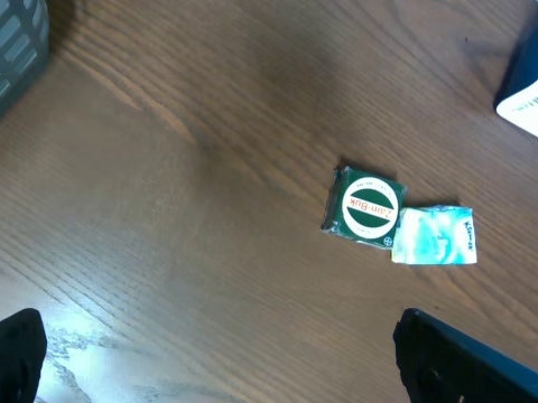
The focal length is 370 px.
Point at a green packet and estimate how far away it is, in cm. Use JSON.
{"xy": [364, 203], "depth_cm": 33.1}
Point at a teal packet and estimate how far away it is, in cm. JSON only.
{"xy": [434, 241], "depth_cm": 33.2}
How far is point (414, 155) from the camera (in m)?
0.372
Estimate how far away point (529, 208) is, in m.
0.387
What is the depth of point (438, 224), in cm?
33.6
